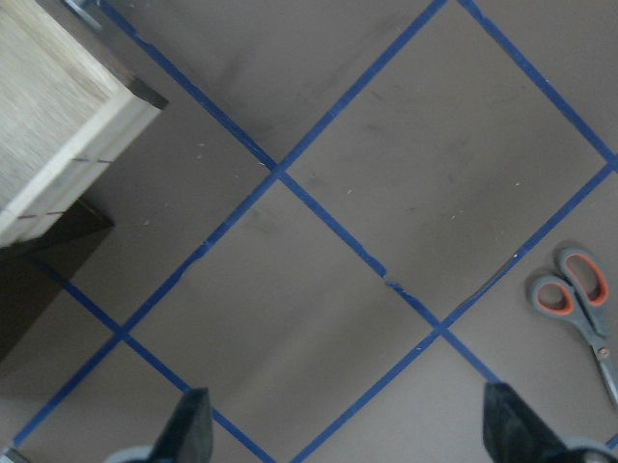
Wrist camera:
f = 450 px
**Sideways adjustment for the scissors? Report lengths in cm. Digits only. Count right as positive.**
26.9

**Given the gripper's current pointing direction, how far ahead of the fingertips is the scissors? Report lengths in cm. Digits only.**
30.1

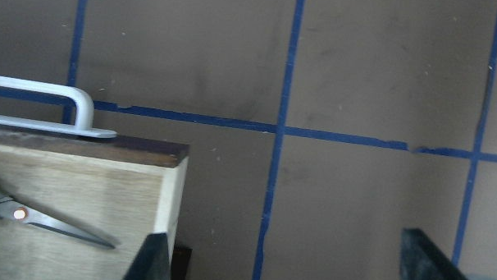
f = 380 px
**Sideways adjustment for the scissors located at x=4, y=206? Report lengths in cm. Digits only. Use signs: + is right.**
-22.1

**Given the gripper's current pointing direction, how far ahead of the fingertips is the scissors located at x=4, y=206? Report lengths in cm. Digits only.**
15.3

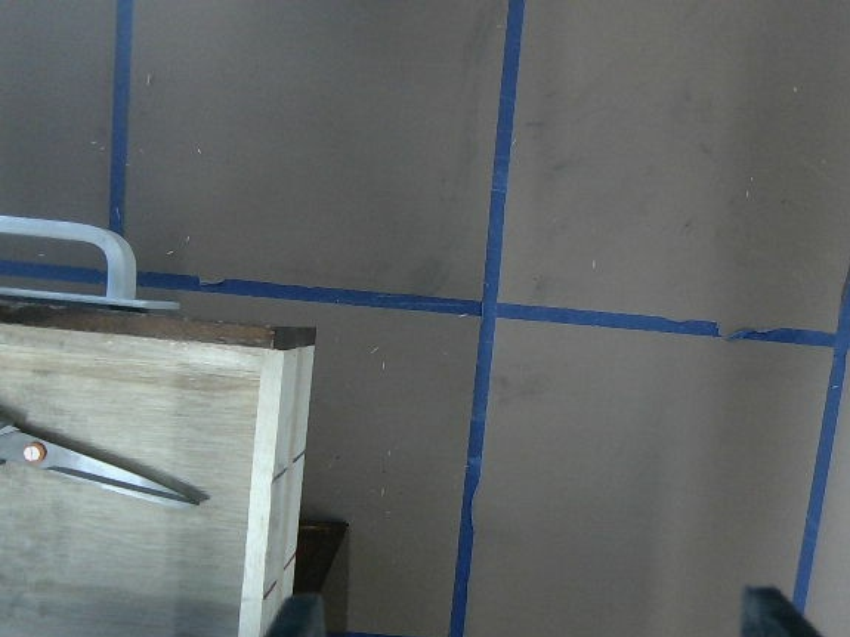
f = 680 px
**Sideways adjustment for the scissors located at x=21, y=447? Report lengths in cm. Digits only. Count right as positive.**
-23.7

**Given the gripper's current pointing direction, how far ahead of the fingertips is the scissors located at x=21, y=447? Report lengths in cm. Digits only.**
17.7

